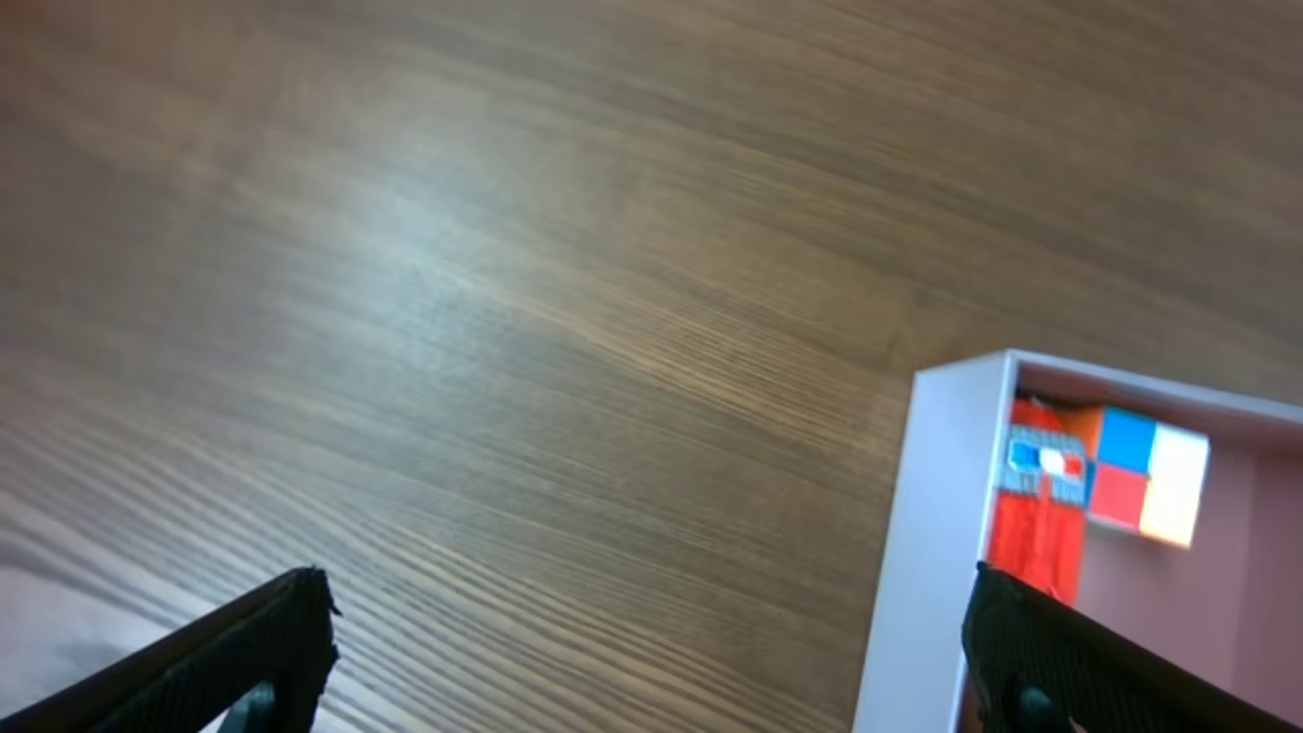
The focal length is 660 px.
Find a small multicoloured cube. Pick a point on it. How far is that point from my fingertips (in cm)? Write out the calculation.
Where the fingertips would meet: pixel (645, 602), depth ≈ 9.5 cm
Small multicoloured cube: pixel (1147, 455), depth ≈ 29.6 cm
Forward = object depth - fingertip depth = 29.6 - 9.5 = 20.1 cm
Right of the fingertips ≈ 22.5 cm
Down from the fingertips ≈ 0.6 cm
Total distance = √(forward² + right² + down²) = √(20.1² + 22.5² + 0.6²) = 30.2 cm
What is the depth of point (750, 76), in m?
0.368
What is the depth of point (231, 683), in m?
0.073
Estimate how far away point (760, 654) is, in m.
0.332
